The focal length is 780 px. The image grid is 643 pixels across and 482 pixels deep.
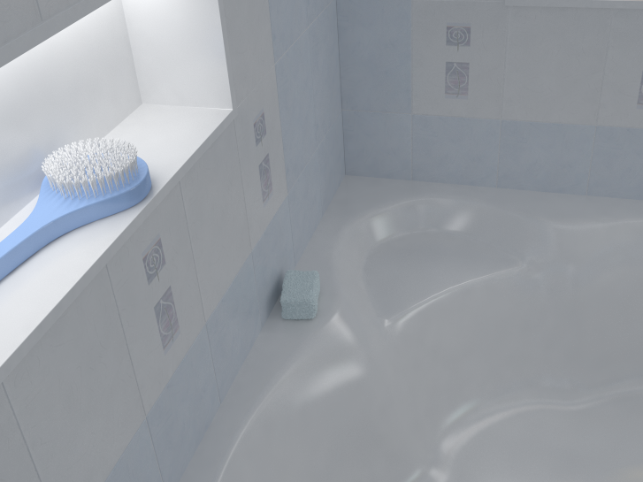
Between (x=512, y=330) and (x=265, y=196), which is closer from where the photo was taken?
(x=265, y=196)

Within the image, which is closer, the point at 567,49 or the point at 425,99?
the point at 567,49

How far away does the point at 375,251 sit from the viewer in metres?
2.24

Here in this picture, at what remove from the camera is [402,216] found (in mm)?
2296

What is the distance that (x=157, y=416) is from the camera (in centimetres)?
137

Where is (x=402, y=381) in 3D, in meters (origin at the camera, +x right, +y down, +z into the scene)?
(0.21, 0.36, 1.98)

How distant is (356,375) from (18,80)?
3.30ft

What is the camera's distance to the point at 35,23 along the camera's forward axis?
3.09 ft

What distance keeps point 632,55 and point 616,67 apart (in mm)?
48

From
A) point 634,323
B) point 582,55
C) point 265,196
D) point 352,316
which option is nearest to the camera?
point 265,196

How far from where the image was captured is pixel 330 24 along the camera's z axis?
2116 millimetres

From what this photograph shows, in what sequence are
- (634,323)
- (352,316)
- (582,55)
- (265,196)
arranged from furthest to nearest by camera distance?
(634,323), (582,55), (352,316), (265,196)

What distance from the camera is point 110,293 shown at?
1.17 meters

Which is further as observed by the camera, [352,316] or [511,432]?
[511,432]

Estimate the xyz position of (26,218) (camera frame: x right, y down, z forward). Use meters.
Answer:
(-0.44, -0.03, 1.16)

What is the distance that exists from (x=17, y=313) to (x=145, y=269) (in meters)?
0.27

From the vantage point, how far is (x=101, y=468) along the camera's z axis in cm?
120

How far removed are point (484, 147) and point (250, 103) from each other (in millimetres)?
882

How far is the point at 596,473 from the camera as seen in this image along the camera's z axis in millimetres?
1956

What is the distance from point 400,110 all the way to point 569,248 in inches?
24.1

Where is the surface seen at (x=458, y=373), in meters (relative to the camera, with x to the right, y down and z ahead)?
(0.37, 0.36, 2.12)

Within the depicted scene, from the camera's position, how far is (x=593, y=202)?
2218 millimetres

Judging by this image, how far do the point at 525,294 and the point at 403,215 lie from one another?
42 cm
